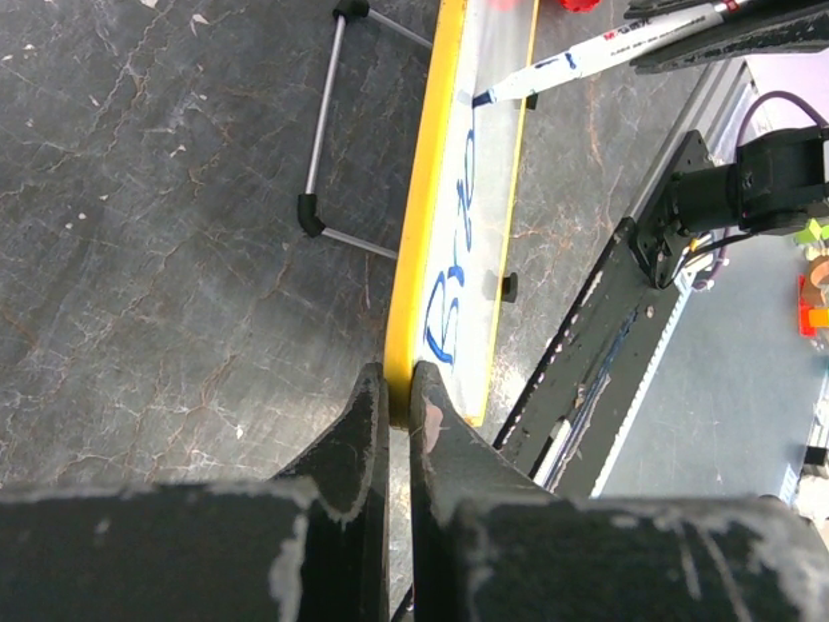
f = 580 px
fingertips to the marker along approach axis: 9.0 centimetres.
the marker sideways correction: Right 7.4 centimetres.
